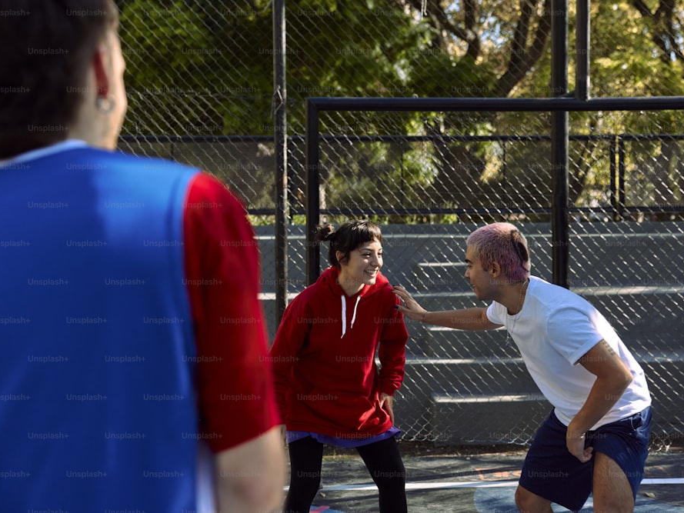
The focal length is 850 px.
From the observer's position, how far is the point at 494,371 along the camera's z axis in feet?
23.2

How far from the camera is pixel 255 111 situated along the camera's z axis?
11419 mm

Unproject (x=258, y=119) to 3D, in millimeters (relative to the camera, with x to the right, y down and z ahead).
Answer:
(-1065, -1756, 10972)

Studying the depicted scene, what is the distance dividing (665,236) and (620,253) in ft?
1.65

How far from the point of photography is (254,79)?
12.2 meters

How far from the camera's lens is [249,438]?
1.08 m

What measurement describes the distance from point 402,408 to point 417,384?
9.0 inches

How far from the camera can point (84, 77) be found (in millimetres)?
1072

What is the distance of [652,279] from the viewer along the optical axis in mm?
7945

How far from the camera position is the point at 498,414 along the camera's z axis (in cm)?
682

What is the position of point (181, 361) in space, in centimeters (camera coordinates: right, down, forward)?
(-20, 13, 104)

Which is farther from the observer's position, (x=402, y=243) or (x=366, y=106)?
(x=402, y=243)

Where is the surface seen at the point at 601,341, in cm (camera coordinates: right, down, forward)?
(102, 34, 334)

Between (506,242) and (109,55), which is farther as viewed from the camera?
(506,242)

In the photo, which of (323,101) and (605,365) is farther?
(323,101)

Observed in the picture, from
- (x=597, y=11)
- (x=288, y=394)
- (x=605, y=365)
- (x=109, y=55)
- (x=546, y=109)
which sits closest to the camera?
(x=109, y=55)

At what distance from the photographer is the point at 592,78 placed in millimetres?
14765

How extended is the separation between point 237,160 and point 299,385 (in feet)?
13.4

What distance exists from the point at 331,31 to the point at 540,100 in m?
7.65

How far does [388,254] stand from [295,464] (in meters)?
4.00

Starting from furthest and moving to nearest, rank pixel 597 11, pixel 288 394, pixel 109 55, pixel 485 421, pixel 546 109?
pixel 597 11 > pixel 485 421 > pixel 546 109 > pixel 288 394 > pixel 109 55

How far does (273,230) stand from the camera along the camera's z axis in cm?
872

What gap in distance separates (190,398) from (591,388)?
282 cm
